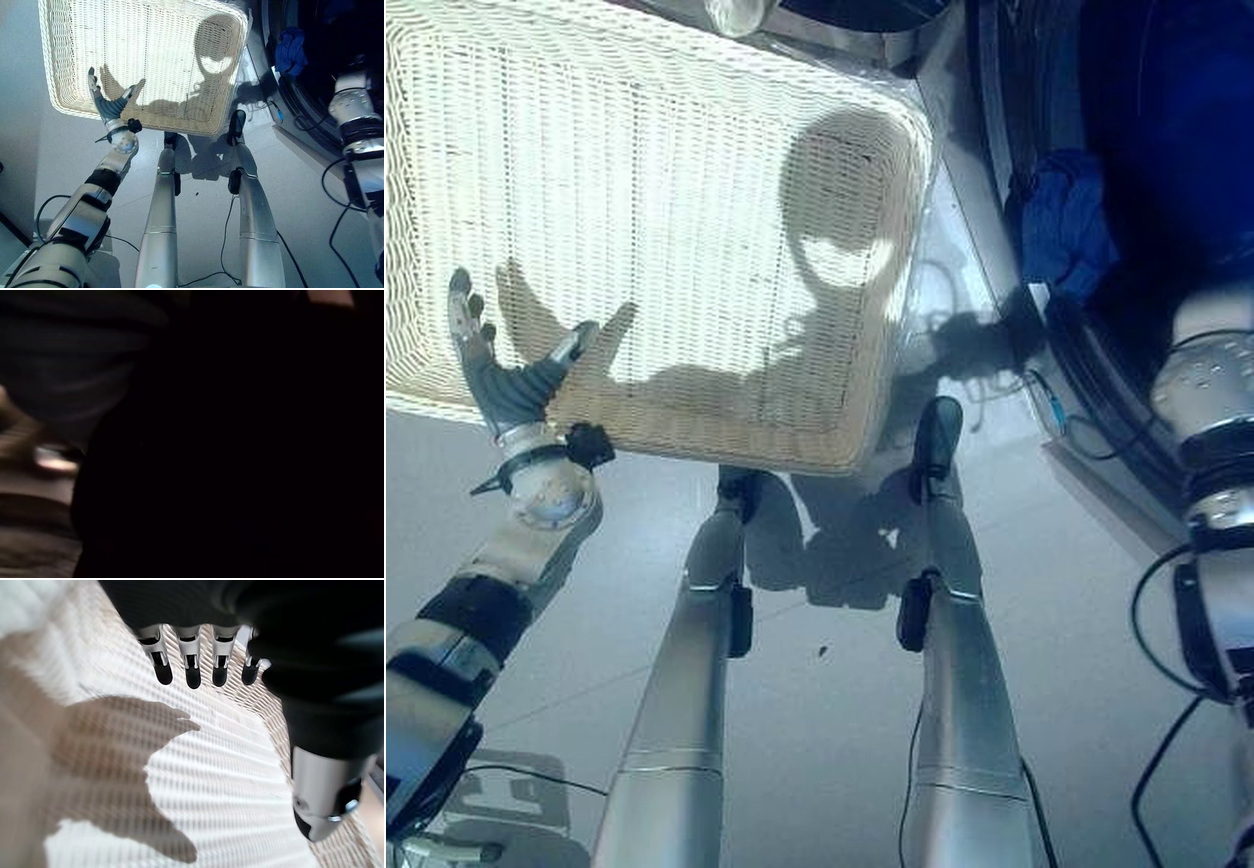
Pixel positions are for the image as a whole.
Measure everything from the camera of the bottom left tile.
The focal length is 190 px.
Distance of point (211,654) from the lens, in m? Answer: approximately 0.23 meters
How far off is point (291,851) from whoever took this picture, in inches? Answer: approximately 8 inches
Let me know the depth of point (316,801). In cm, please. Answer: approximately 7 centimeters
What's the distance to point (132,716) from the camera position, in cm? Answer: approximately 15 centimeters
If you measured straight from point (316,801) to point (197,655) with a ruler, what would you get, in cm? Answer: approximately 11 centimeters
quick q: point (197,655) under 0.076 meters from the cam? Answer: nope
